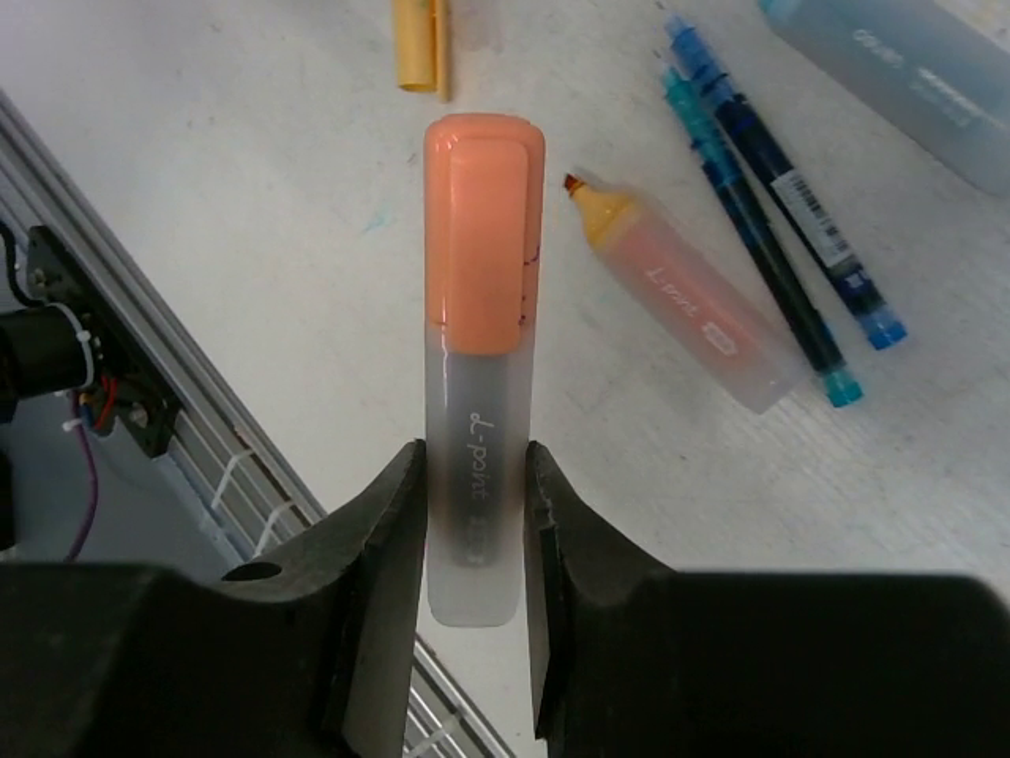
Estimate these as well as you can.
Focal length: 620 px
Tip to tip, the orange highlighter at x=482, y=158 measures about 11.4 cm.
